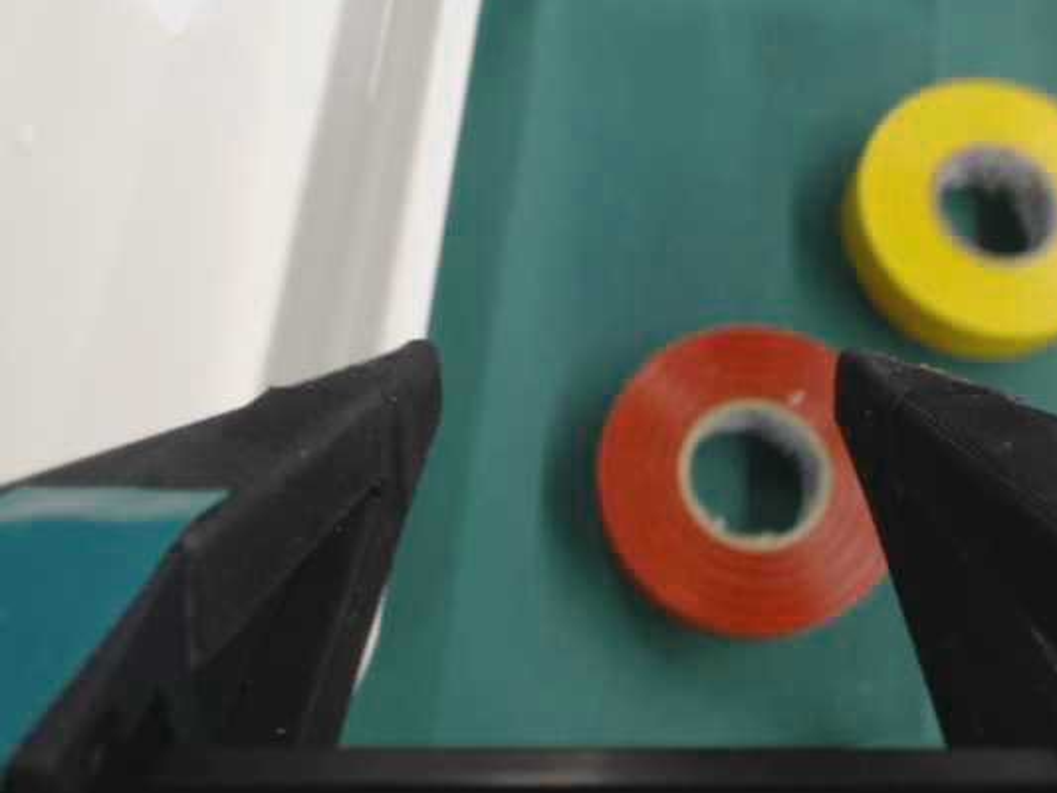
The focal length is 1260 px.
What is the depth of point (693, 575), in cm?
28.4
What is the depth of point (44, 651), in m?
0.090
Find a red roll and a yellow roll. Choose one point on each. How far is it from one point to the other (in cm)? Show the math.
Red roll: pixel (760, 381), depth ≈ 30.3 cm
Yellow roll: pixel (972, 302), depth ≈ 31.5 cm
Gap across the image ≈ 5.8 cm
Depth gap = 31.5 - 30.3 = 1.2 cm
Distance = √(gap across the image² + depth gap²) = √(5.8² + 1.2²) = 5.9 cm
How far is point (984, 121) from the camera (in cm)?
33.6
